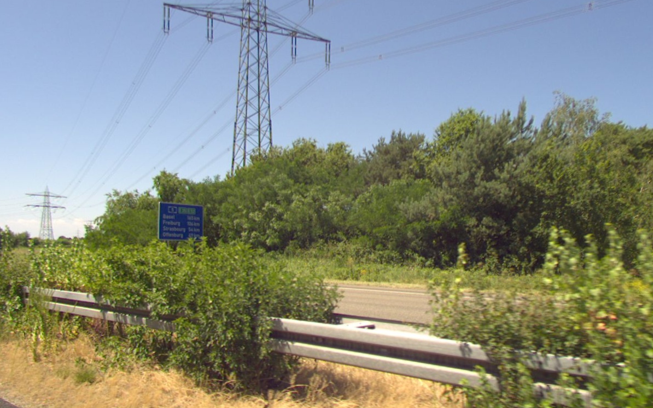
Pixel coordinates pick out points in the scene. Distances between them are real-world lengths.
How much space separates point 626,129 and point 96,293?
42.8m

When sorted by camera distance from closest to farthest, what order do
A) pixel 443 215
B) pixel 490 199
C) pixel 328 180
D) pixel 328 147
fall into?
pixel 443 215, pixel 490 199, pixel 328 180, pixel 328 147

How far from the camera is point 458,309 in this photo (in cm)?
454

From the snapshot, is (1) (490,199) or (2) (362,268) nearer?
(1) (490,199)

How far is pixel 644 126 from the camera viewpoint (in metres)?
40.1

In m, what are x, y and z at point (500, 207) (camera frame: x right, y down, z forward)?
(9.25, 0.21, 29.31)

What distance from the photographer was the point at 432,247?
99.5 ft

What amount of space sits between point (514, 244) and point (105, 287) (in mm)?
23920

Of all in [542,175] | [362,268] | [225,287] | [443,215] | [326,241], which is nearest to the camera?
[225,287]

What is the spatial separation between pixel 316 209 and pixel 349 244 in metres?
3.79

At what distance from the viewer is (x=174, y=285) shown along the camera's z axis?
6253mm

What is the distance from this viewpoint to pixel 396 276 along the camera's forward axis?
27728mm

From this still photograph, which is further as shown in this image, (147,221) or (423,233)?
(147,221)

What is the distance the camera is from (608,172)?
86.5 ft

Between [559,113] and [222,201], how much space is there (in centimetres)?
2533

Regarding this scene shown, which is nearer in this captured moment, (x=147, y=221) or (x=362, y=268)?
(x=362, y=268)

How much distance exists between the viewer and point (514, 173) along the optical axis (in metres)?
26.3

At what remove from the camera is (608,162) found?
86.3 feet

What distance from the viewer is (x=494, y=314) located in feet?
13.6

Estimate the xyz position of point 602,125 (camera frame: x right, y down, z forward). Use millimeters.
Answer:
(17119, -4681, 34403)

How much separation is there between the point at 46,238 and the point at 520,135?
25.0 metres

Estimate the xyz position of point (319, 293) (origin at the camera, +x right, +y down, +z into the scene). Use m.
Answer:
(-0.06, 0.82, 5.10)

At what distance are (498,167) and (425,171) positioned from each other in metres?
19.7
